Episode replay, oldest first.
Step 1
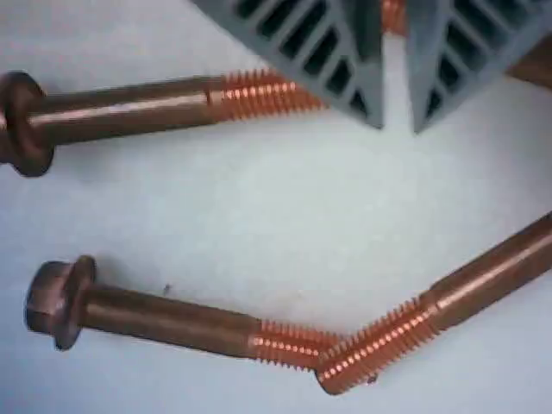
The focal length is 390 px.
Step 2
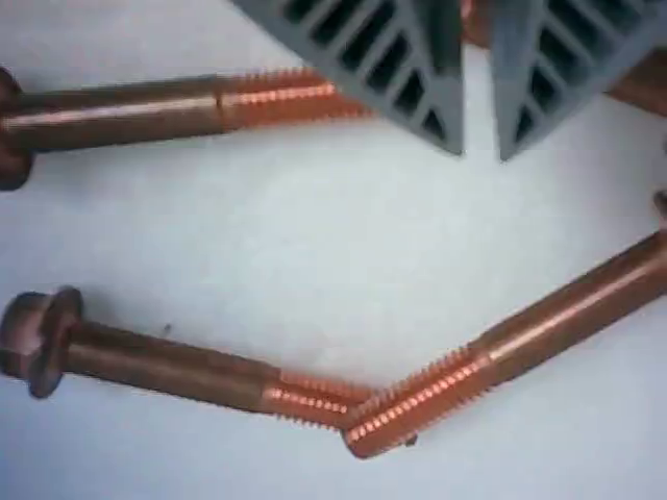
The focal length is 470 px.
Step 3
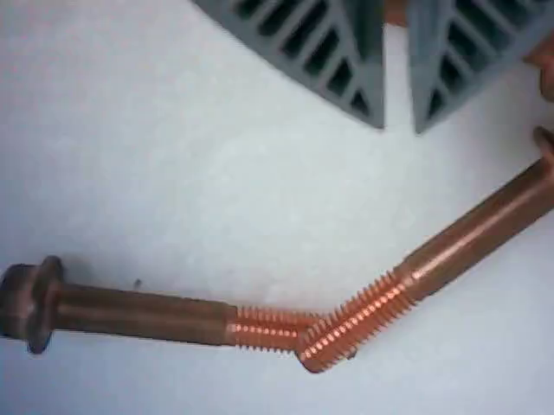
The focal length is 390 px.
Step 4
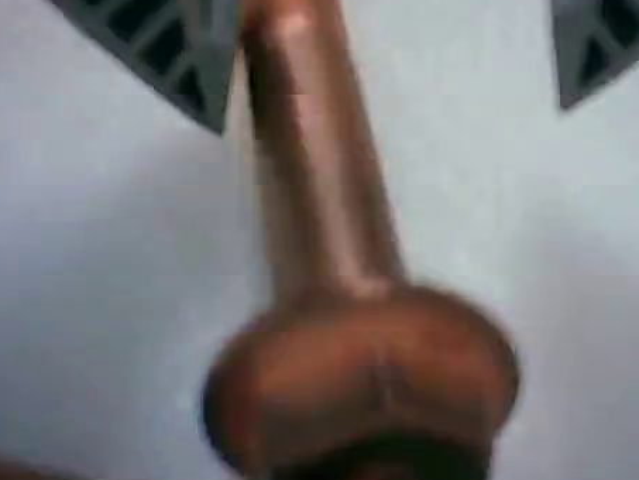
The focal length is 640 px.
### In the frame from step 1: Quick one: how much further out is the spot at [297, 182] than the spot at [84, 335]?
I'd say 2.7 cm.

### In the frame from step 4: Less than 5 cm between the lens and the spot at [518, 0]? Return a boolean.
False

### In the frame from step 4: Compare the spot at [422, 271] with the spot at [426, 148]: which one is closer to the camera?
The nearer one is the spot at [426, 148].

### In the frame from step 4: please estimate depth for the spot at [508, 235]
I'd estimate 12.8 cm.

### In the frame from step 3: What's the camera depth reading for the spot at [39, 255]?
16.8 cm or so.

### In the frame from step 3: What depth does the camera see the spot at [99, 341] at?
That's 15.7 cm.

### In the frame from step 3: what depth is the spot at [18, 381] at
Somewhere near 15.2 cm.

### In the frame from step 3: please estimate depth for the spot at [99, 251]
I'd say 16.9 cm.

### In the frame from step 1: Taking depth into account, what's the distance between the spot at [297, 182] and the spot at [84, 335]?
10.7 cm

